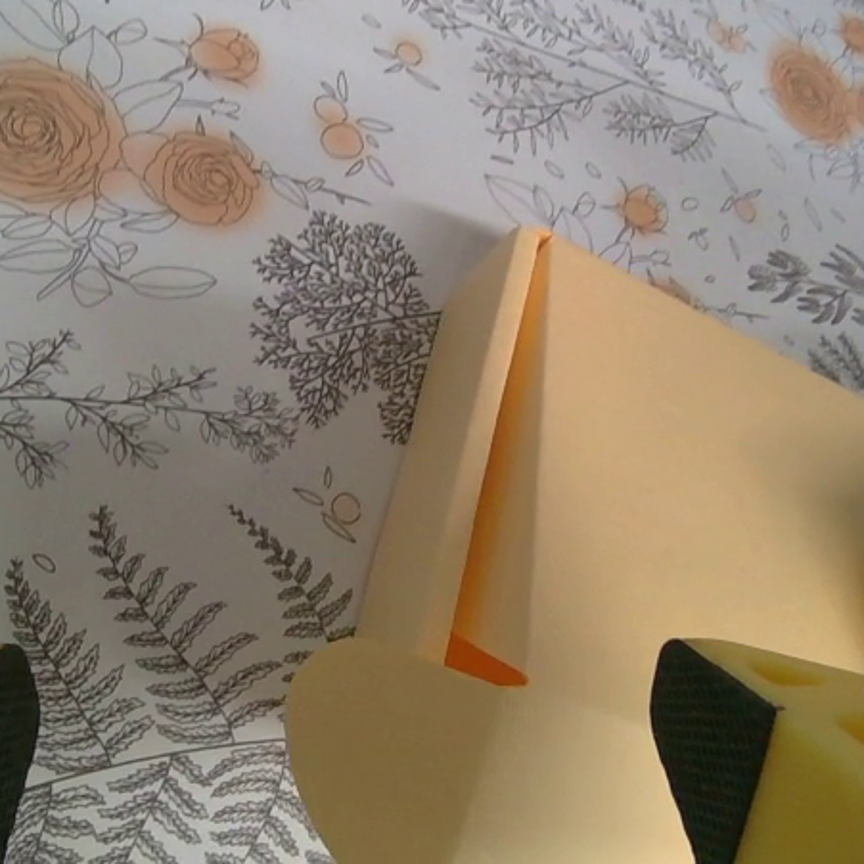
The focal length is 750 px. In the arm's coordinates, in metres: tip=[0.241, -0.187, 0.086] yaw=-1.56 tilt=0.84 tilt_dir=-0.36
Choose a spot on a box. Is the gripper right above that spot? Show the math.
Box: pixel (667, 481)
Going straight down, the gripper lands at: (211, 666)
Gap right in the picture ≈ 0.082 m
Gap up in the picture ≈ 0.035 m
Picture right, in the arm's axes = (cos(yaw), sin(yaw)) = (cos(-1.56), sin(-1.56)) = (0.011, -1.000)
Picture up, in the arm's axes = (-sin(yaw), cos(yaw)) = (1.000, 0.011)
Move = gap right × picture right + gap up × picture up = 0.082 × (0.011, -1.000) + 0.035 × (1.000, 0.011) = (0.036, -0.082) m
Goal = tip + move = (0.241, -0.187) + (0.036, -0.082) = (0.277, -0.269) m
Length of the move = √(0.036² + (-0.082)²) = 0.090 m
Lined up (within 0.02 m)? 0.090 ≥ 0.02, so no
